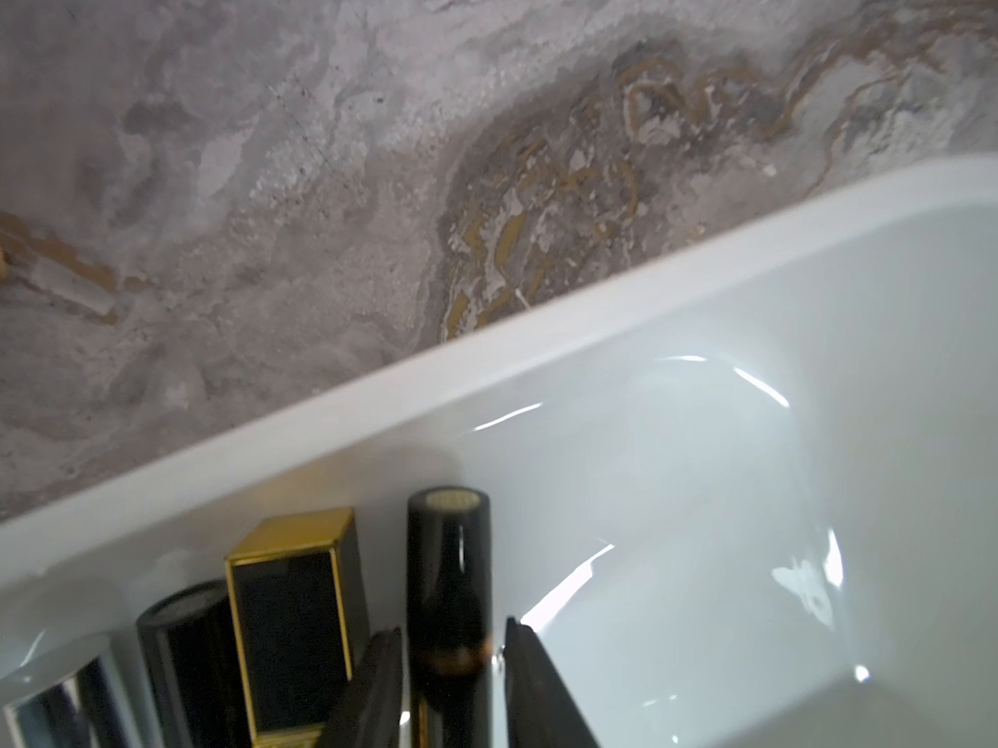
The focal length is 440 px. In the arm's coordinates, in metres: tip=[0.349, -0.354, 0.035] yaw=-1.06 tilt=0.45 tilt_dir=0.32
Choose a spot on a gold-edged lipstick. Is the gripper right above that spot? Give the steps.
Gold-edged lipstick: at (289, 607)
Going straight down, the gripper lands at: (453, 644)
Gap right in the picture ≈ -0.033 m
Gap up in the picture ≈ 0.012 m
Picture right, in the arm's axes = (cos(yaw), sin(yaw)) = (cos(-1.06), sin(-1.06)) = (0.489, -0.872)
Picture up, in the arm's axes = (-sin(yaw), cos(yaw)) = (0.872, 0.489)
Move = gap right · picture right + gap up · picture up = -0.033 · (0.489, -0.872) + 0.012 · (0.872, 0.489) = (-0.006, 0.035) m
Target = tip + move = (0.349, -0.354) + (-0.006, 0.035) = (0.343, -0.319) m
Length of the move = √((-0.006)² + 0.035²) = 0.036 m
Lined up (within 0.02 m)? 0.036 ≥ 0.02, so no
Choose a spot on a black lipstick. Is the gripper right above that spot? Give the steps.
Black lipstick: at (448, 559)
Going straight down, the gripper lands at: (453, 644)
Gap right in the picture ≈ -0.002 m
Gap up in the picture ≈ 0.019 m
Picture right, in the arm's axes = (cos(yaw), sin(yaw)) = (cos(-1.06), sin(-1.06)) = (0.489, -0.872)
Picture up, in the arm's axes = (-sin(yaw), cos(yaw)) = (0.872, 0.489)
Move = gap right · picture right + gap up · picture up = -0.002 · (0.489, -0.872) + 0.019 · (0.872, 0.489) = (0.016, 0.011) m
Target = tip + move = (0.349, -0.354) + (0.016, 0.011) = (0.365, -0.343) m
Length of the move = √(0.016² + 0.011²) = 0.019 m
Lined up (within 0.02 m)? 0.019 < 0.02, so yes
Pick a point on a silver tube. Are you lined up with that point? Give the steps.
Silver tube: at (57, 701)
Going straight down, the gripper lands at: (453, 644)
Gap right in the picture ≈ -0.084 m
Gap up in the picture ≈ -0.008 m
Picture right, in the arm's axes = (cos(yaw), sin(yaw)) = (cos(-1.06), sin(-1.06)) = (0.489, -0.872)
Picture up, in the arm's axes = (-sin(yaw), cos(yaw)) = (0.872, 0.489)
Move = gap right · picture right + gap up · picture up = -0.084 · (0.489, -0.872) + (-0.008) · (0.872, 0.489) = (-0.048, 0.069) m
Target = tip + move = (0.349, -0.354) + (-0.048, 0.069) = (0.301, -0.285) m
Length of the move = √((-0.048)² + 0.069²) = 0.084 m
Lined up (within 0.02 m)? 0.084 ≥ 0.02, so no
